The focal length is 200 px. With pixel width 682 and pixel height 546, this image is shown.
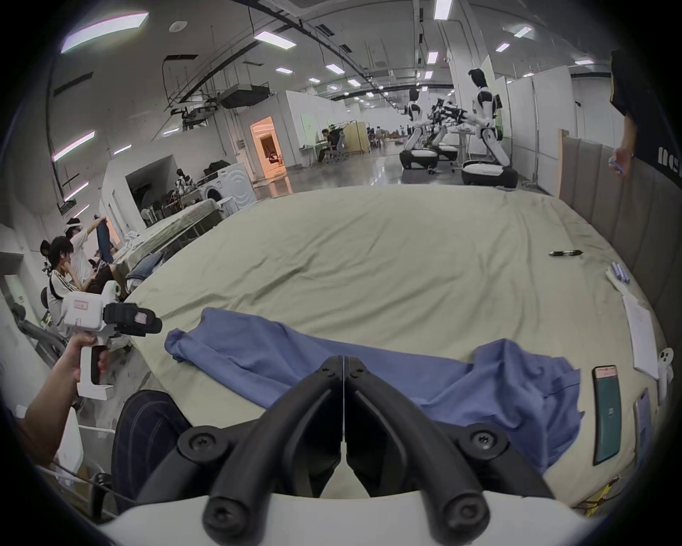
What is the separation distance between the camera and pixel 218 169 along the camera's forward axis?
8.041ft

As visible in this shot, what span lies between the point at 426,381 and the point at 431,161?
3.907 meters

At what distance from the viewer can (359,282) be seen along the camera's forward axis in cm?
40.4

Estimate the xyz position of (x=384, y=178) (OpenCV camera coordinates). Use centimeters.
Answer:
(75.8, -166.4, 326.0)

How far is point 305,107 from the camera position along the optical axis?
597.5 cm

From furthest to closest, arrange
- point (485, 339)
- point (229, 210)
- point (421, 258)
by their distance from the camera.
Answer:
point (229, 210) > point (421, 258) > point (485, 339)

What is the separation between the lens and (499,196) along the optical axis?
674 millimetres

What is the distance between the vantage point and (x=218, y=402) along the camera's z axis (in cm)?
23.4

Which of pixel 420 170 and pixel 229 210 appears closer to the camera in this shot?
pixel 229 210

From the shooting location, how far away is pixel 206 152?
5.415 metres

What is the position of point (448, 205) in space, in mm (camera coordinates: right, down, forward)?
(394, -250, 649)

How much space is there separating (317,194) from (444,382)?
1.054m

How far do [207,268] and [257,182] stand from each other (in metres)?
7.228

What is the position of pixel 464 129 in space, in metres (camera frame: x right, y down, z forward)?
(2.089, -2.439, 2.427)

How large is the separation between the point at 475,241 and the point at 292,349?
0.479 metres

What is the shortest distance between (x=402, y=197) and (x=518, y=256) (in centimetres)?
53.8

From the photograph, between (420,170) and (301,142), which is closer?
(420,170)

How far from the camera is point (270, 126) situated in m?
6.055

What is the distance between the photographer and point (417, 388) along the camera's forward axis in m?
0.201

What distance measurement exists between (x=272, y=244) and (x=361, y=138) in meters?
7.933

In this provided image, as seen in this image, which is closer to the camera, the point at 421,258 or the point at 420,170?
the point at 421,258

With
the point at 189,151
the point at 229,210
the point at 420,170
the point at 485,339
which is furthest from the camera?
the point at 189,151

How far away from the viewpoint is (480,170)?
1.755m
